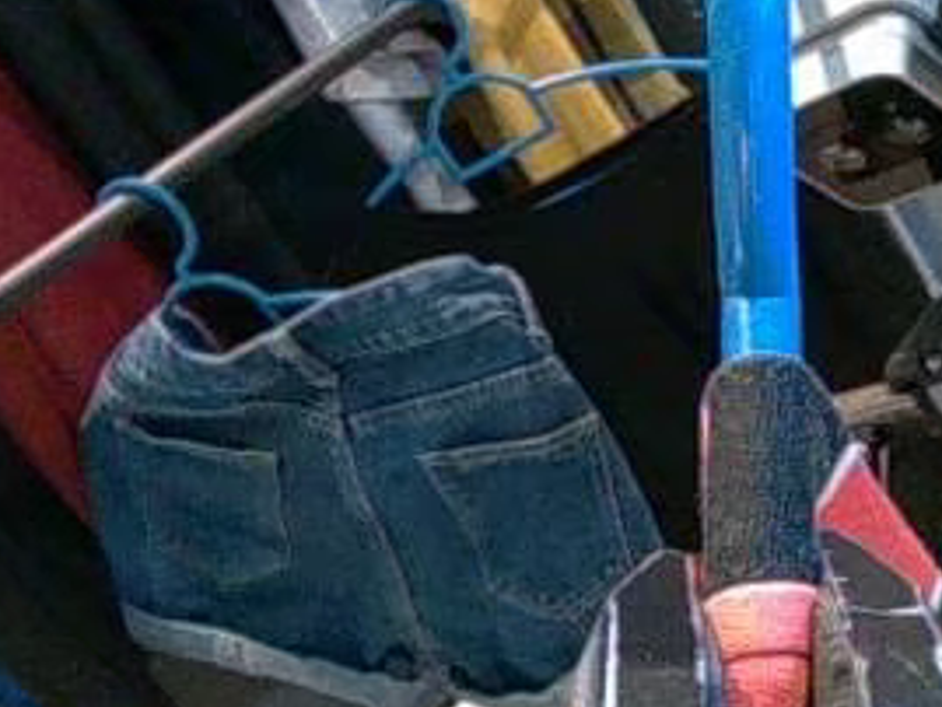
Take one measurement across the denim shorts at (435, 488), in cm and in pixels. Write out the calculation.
Real size ~ 32.5 cm
Opposite edges: (106, 552), (621, 452)
Size in pixels = sqrt((621 - 106)**2 + (552 - 452)**2) = 525 px
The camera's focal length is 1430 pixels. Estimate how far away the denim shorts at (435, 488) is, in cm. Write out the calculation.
Depth = focal length * real size / size in pixels = 1430 * 32.5 / 525 = 88.5 cm
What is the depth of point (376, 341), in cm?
81.9
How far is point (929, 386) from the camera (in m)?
0.33
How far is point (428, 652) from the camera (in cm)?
89.7
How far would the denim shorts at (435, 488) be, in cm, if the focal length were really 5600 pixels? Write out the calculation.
Depth = focal length * real size / size in pixels = 5600 * 32.5 / 525 = 346.7 cm
